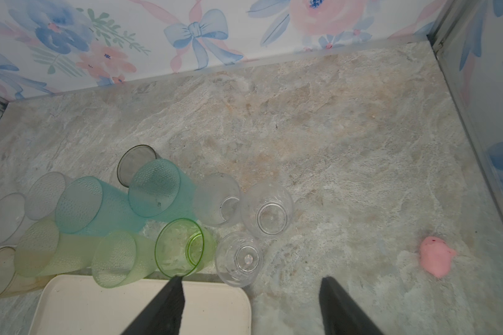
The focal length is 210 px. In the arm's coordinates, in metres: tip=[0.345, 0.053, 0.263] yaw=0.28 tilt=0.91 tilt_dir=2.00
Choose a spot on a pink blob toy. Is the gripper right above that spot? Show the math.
Pink blob toy: at (435, 255)
Going straight down, the gripper lands at: (281, 276)
Gap right in the picture ≈ 0.203 m
Gap up in the picture ≈ 0.022 m
Picture right, in the arm's axes = (cos(yaw), sin(yaw)) = (cos(0.28), sin(0.28)) = (0.961, 0.276)
Picture up, in the arm's axes = (-sin(yaw), cos(yaw)) = (-0.276, 0.961)
Move = gap right × picture right + gap up × picture up = 0.203 × (0.961, 0.276) + 0.022 × (-0.276, 0.961) = (0.189, 0.077) m
New position = tip + move = (0.345, 0.053) + (0.189, 0.077) = (0.534, 0.130) m
Length of the move = √(0.189² + 0.077²) = 0.204 m
Lined up (within 0.02 m)? 0.204 ≥ 0.02, so no
